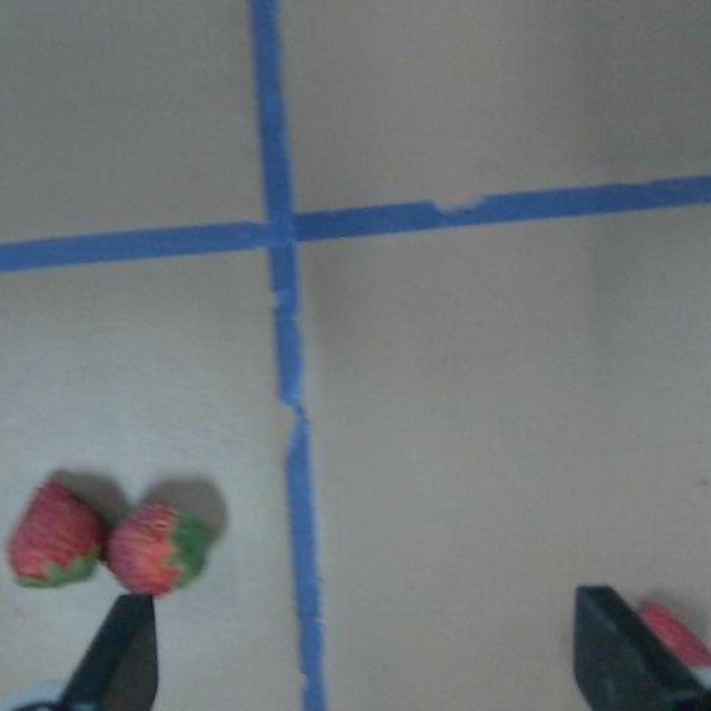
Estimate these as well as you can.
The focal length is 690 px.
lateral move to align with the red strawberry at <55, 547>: 9.7 cm left
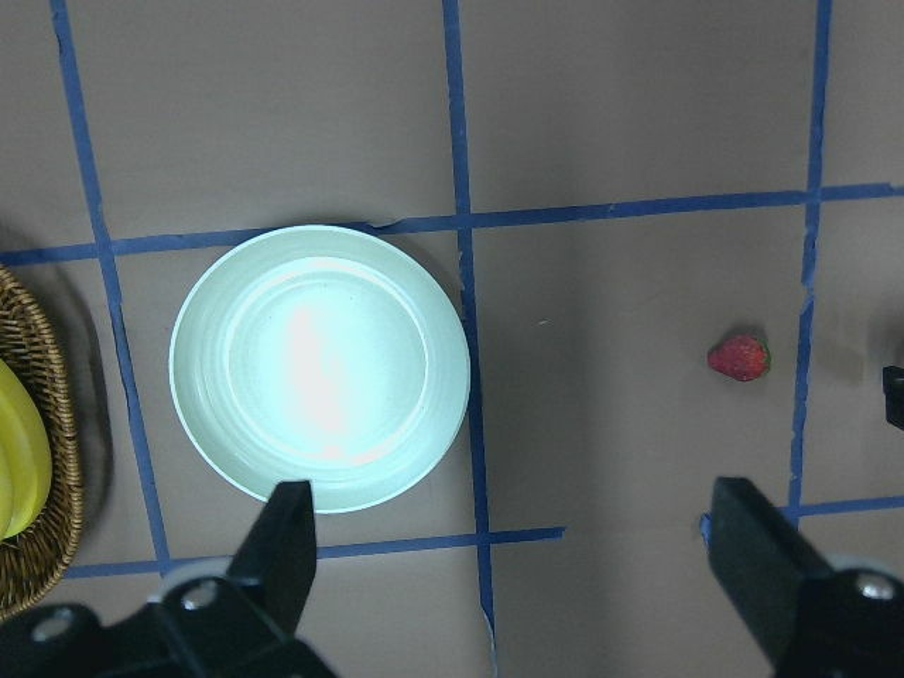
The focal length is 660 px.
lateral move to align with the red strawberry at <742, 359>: 17.1 cm right
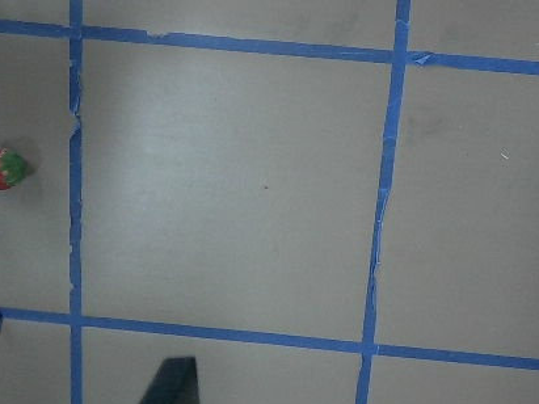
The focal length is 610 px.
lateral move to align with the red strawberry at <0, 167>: 26.4 cm left
